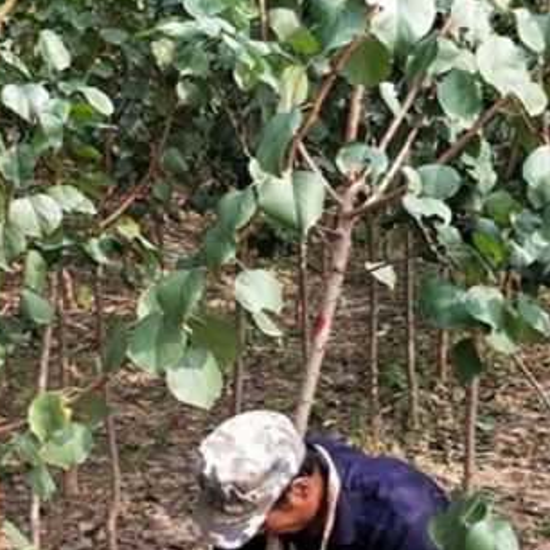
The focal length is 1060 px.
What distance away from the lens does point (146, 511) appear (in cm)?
430

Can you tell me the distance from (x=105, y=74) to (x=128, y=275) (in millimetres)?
685

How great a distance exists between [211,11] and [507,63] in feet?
1.56

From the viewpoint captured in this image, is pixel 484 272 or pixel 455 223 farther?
pixel 455 223

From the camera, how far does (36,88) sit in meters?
2.04

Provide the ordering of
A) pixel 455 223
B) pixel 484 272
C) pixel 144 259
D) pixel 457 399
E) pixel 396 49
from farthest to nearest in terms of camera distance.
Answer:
pixel 457 399 → pixel 455 223 → pixel 144 259 → pixel 484 272 → pixel 396 49

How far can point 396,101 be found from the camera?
204 cm

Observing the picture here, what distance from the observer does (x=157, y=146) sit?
3.25 meters

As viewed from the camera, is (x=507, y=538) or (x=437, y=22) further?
(x=437, y=22)

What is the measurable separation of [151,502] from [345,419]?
1163 mm

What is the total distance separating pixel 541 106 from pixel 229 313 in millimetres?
4996

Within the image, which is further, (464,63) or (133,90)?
(133,90)

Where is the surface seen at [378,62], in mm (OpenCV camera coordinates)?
(151, -309, 1533)

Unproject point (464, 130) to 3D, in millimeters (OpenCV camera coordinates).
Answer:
(416, -317, 2300)

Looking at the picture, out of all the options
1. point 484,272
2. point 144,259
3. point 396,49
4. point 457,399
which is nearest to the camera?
point 396,49

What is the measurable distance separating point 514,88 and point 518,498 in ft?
10.1

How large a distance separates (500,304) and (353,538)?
2.87 feet

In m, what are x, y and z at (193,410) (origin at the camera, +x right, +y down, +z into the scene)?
(-0.42, 0.70, 5.46)

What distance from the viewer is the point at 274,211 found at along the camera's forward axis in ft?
4.80

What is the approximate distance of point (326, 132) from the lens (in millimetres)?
3388

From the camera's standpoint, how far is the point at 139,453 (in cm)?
490

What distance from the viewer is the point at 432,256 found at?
3.48 meters

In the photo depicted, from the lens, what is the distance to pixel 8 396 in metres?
5.48
